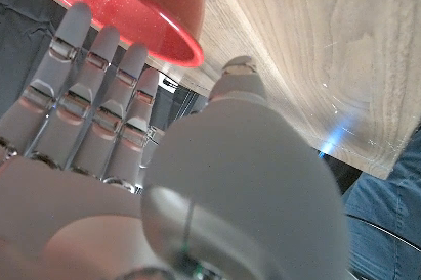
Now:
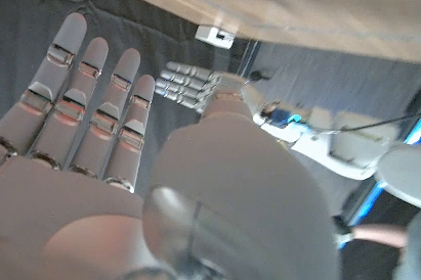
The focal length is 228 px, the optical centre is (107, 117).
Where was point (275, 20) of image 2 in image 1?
[206, 85]
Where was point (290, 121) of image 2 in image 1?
hidden
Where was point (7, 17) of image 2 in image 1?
out of view
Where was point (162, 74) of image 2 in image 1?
hidden
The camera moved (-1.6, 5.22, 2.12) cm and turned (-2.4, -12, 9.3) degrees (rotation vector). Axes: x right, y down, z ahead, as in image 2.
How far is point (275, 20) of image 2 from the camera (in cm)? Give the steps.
Match in image 1: (206, 85)
Lens distortion: small, but non-square pixels can throw off triangulation
Depth by eye ≈ 55.8 cm
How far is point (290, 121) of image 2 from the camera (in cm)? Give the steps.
Match in image 1: hidden, so can't triangulate
Depth by eye ≈ 39.1 cm
